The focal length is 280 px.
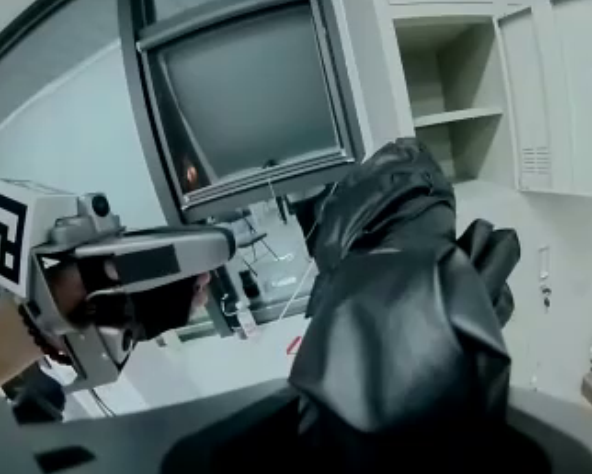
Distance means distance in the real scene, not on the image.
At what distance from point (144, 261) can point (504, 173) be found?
0.775 metres

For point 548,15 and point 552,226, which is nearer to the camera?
point 548,15

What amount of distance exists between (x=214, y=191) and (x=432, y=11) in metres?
1.142

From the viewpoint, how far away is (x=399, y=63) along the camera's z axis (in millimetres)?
481

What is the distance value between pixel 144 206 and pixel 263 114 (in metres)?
0.765

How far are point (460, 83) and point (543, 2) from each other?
0.393 m

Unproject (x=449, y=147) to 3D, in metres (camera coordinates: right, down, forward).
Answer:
(0.542, -0.334, 0.875)

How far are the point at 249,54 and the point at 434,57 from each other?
880mm

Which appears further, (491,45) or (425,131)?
(425,131)

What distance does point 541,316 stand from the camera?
0.600 metres

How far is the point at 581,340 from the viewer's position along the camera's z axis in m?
0.610

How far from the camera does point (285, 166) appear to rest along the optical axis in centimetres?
128.8

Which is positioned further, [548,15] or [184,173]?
[184,173]

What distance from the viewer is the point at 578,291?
563mm

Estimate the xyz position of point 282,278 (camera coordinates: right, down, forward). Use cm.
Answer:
(-8.6, 24.5, 167.8)

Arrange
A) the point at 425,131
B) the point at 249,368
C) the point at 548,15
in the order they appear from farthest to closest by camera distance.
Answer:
the point at 249,368 → the point at 425,131 → the point at 548,15

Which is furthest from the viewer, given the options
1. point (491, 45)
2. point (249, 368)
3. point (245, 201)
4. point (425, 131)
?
point (245, 201)

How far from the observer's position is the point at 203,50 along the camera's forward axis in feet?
4.127

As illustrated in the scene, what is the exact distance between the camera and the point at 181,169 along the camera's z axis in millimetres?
1387

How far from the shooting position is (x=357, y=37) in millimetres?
691

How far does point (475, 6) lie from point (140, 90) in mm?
1352

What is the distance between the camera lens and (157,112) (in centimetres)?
125.7

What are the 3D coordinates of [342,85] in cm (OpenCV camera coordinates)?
(17.5, -66.1, 111.4)
